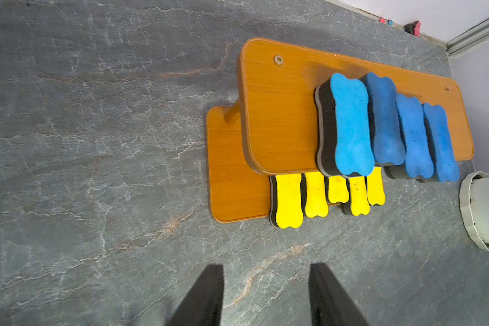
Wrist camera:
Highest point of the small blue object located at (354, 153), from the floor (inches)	6.4
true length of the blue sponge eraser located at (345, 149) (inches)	2.8
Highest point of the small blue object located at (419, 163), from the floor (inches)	6.4
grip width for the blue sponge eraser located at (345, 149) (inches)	1.5
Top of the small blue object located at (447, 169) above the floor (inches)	6.5
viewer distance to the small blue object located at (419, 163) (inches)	7.4
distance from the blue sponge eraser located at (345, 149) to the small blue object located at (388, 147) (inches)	1.7
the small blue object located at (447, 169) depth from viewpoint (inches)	8.0
